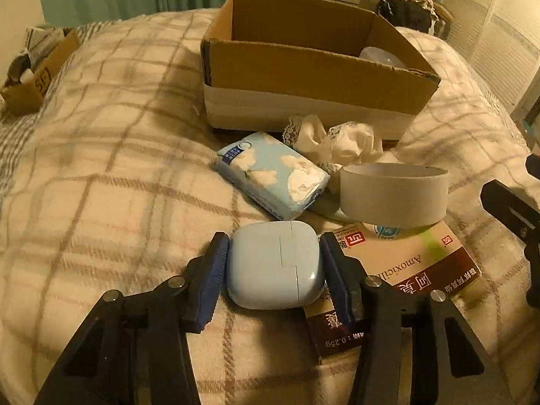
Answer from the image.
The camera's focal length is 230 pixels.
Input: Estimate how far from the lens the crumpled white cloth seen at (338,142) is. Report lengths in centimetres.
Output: About 16.5 cm
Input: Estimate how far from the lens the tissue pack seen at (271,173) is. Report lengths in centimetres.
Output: About 15.1 cm
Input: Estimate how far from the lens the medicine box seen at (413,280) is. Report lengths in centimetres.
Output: About 9.7 cm
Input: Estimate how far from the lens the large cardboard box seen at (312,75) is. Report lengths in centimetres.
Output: About 15.9 cm
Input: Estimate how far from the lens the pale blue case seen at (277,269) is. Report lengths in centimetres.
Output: About 9.5 cm
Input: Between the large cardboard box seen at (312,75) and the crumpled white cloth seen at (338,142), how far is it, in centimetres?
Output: About 5.5 cm
